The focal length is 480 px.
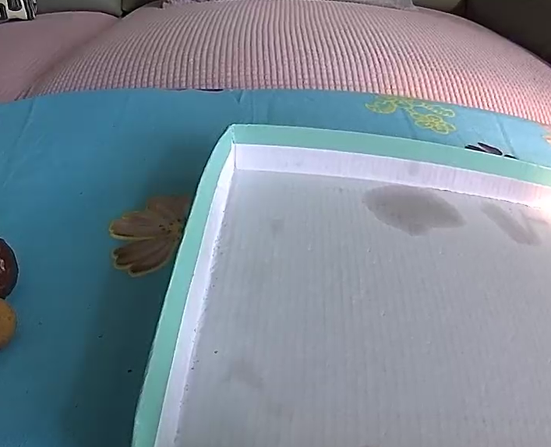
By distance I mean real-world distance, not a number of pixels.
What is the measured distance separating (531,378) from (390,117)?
252 millimetres

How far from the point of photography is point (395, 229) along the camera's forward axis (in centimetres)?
26.3

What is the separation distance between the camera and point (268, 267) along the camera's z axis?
23.1 cm

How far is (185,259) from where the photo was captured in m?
0.194

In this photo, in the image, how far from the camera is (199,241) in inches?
8.23

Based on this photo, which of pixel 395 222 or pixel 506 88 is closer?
pixel 395 222

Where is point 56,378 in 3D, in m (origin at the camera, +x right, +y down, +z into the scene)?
(-0.091, 0.062, 0.176)

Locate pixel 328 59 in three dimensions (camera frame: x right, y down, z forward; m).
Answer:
(0.060, -0.181, 0.500)

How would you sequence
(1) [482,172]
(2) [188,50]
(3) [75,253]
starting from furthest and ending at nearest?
(2) [188,50] → (1) [482,172] → (3) [75,253]

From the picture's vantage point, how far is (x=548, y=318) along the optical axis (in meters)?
0.216

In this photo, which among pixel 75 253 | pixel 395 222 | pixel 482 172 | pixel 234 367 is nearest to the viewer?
pixel 234 367

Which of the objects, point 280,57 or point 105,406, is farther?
point 280,57

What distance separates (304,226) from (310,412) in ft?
0.372

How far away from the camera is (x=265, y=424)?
16.4 cm

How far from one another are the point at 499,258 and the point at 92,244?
0.227 metres

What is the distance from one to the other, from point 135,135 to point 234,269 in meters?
0.169

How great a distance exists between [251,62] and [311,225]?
29.4cm

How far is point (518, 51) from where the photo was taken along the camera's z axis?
0.619m

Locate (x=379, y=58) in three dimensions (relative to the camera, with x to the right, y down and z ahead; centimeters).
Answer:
(11.7, -18.9, 50.9)

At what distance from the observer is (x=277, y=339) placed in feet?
0.643

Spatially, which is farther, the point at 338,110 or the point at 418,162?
the point at 338,110

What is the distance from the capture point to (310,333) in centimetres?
19.9

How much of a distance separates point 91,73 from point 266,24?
0.221 metres
